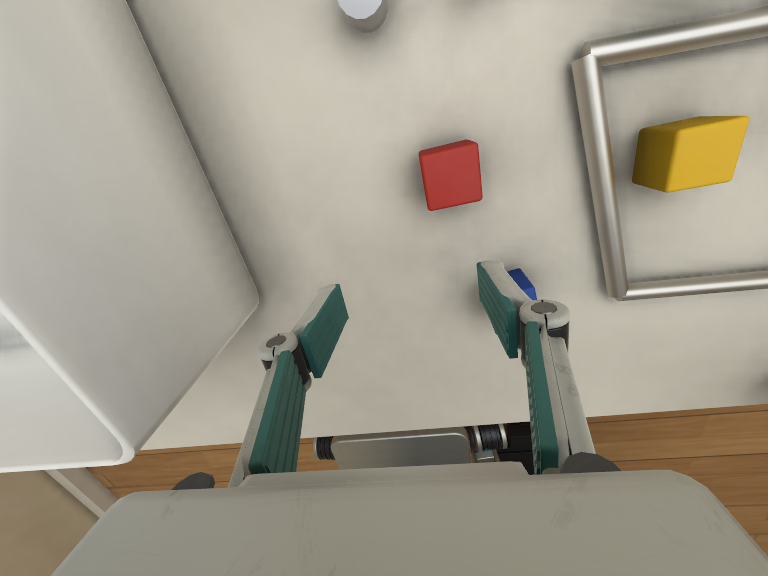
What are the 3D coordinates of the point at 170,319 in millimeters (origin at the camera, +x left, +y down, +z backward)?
(108, 16, -157)

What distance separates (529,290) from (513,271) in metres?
0.026

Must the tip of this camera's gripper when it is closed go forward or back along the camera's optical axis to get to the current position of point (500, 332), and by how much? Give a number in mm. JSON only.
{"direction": "back", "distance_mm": 31}

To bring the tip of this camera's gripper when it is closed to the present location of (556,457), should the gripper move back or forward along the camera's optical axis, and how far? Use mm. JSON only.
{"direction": "back", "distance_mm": 104}

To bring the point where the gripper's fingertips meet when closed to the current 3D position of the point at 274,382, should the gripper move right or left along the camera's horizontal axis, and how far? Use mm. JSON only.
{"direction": "left", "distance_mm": 52}

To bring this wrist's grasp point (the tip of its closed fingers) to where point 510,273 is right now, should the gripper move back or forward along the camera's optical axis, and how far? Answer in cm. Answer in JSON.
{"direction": "forward", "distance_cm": 4.1}

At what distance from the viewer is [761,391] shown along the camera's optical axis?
251 millimetres

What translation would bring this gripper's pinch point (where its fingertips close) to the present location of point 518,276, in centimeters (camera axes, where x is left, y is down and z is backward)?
(-7.6, -1.6, -3.4)

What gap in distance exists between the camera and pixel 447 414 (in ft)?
0.953

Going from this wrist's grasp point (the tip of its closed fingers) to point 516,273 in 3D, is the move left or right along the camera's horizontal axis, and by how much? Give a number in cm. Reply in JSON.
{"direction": "right", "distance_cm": 7.6}

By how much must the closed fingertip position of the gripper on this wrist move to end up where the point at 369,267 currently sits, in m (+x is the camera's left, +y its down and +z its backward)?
(0.024, -0.024, -0.053)

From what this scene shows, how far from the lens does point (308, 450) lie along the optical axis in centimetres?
160.6

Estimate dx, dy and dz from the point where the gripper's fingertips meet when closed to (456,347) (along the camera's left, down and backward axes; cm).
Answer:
(-4.6, 4.0, -8.1)

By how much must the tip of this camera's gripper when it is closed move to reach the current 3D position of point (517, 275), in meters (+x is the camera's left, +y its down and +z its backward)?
(-0.076, -0.017, -0.036)

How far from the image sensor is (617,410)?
27.2 centimetres

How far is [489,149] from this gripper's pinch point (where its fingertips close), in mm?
103

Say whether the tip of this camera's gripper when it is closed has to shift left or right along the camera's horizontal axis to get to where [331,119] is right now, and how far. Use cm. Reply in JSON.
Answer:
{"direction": "left", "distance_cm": 4.4}

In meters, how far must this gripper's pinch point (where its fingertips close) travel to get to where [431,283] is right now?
0.061
